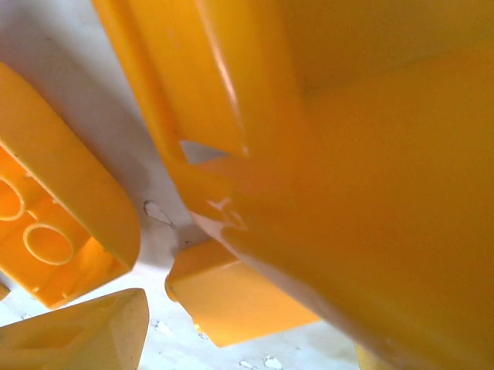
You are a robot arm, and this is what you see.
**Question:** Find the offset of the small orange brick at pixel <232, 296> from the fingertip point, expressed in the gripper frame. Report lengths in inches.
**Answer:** 0.2 in to the left / 0.3 in up / 0.2 in back

